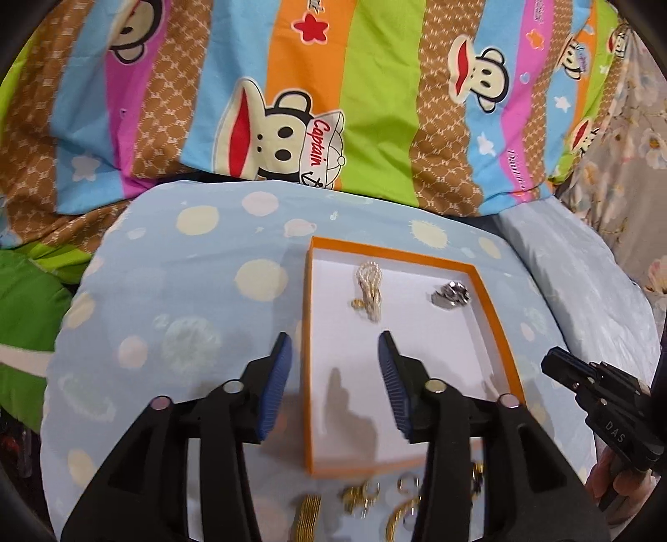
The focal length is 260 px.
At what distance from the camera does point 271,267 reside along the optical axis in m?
0.248

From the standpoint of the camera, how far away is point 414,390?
7.4 centimetres

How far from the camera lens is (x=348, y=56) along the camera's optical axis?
0.327 metres

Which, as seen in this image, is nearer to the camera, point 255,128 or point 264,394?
point 264,394

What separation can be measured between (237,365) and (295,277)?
0.103 meters

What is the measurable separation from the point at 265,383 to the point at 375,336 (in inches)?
6.34

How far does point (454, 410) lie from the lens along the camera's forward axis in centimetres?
6.2

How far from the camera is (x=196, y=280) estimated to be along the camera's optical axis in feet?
0.705

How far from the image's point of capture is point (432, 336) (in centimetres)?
24.1

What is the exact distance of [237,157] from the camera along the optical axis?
1.146ft

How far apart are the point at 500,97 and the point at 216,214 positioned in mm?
663

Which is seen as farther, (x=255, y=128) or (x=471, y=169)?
(x=471, y=169)

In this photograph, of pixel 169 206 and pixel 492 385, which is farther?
pixel 169 206

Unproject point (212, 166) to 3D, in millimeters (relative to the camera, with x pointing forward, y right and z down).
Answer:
(343, -186, -161)

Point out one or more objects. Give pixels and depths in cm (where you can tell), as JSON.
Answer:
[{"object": "orange-rimmed box lid", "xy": [307, 317], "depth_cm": 20.2}, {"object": "cushion", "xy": [166, 292], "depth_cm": 19.8}, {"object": "pale blue pillow", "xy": [583, 292]}, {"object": "bright striped cartoon-monkey quilt", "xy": [291, 104], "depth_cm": 33.4}]

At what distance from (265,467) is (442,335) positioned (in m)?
0.205

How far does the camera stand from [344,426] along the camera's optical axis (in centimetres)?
16.7

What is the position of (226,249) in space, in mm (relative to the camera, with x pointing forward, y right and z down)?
(247, -109, -21)
